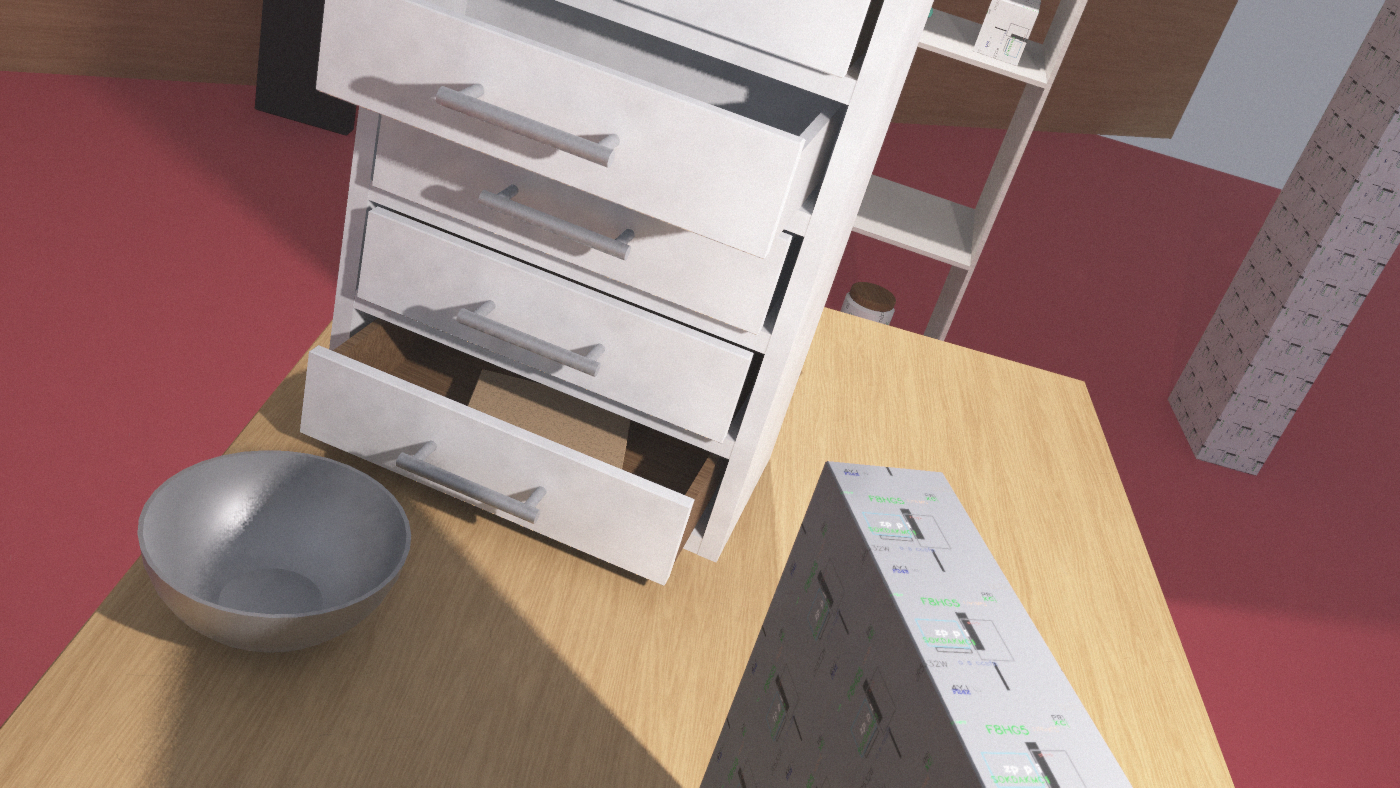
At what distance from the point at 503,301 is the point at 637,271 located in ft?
0.368

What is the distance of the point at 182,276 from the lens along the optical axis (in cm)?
229.8

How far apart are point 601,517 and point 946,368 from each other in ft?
2.000

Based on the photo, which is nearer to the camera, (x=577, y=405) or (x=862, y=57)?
(x=862, y=57)

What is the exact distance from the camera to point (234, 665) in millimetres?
749

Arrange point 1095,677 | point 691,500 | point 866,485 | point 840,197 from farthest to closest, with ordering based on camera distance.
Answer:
point 1095,677
point 691,500
point 840,197
point 866,485

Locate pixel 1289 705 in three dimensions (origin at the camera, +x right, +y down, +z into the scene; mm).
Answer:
(1009, 533, 2073)

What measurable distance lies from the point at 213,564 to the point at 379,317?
241 millimetres

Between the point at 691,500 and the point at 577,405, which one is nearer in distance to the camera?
the point at 691,500

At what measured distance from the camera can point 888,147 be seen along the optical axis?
4181 millimetres

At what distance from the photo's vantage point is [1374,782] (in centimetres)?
195.8

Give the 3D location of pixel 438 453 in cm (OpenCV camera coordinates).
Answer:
(-19.4, 4.4, 90.0)

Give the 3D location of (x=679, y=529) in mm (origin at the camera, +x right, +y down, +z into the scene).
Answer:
(-15, 97, 865)

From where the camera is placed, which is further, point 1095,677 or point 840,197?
point 1095,677

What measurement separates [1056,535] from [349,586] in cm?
64.8

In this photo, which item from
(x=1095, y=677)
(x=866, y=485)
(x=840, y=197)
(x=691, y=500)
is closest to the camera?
(x=866, y=485)

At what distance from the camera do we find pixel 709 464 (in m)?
0.932

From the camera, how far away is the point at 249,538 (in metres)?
0.825

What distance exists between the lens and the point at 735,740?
621 mm

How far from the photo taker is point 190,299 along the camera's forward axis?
2239mm

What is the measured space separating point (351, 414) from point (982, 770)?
0.623 metres

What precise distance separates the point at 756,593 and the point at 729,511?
68mm

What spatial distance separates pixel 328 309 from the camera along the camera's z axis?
7.663 ft
